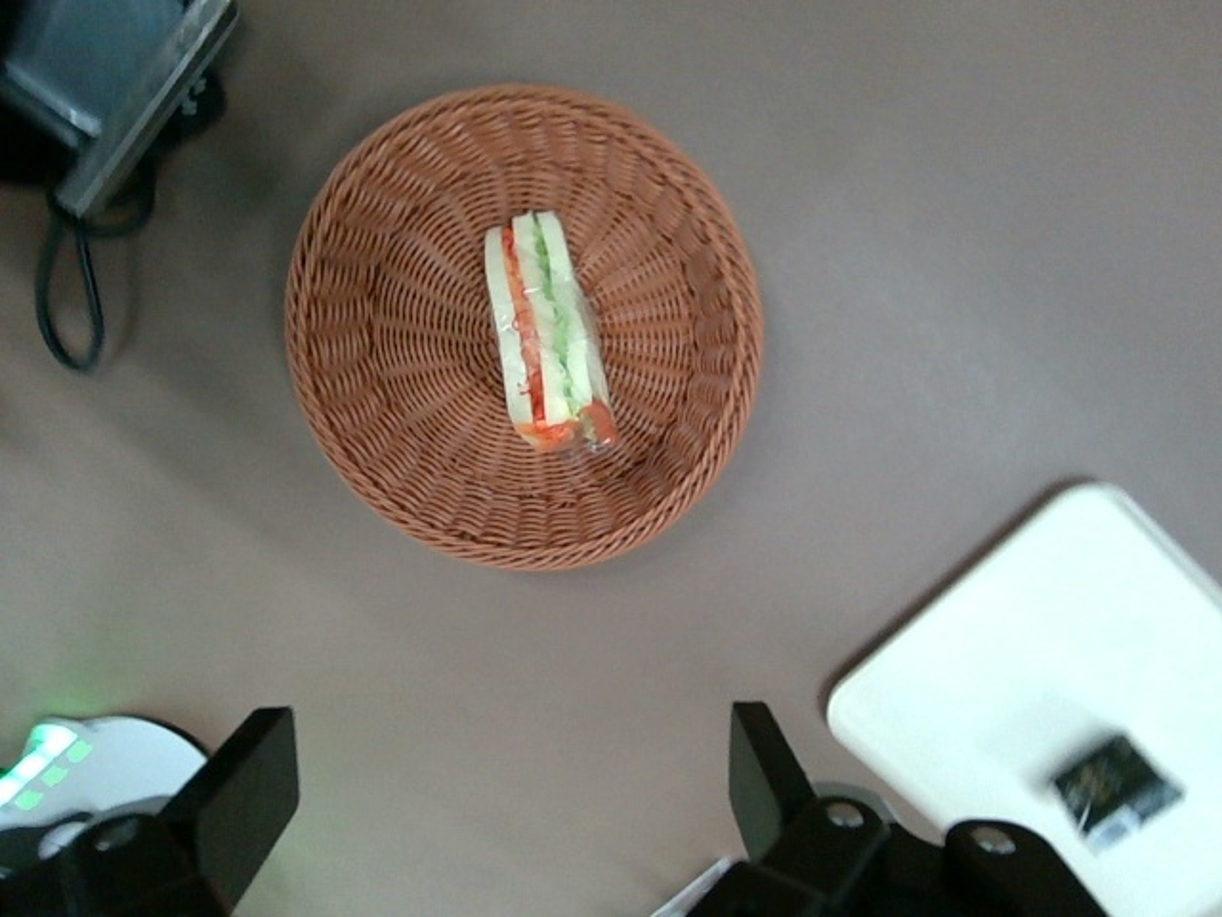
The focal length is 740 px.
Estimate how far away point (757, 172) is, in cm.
46.7
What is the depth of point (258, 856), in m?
0.12
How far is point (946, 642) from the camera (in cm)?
54.5
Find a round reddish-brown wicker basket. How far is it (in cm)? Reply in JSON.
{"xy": [392, 342], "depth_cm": 50.1}
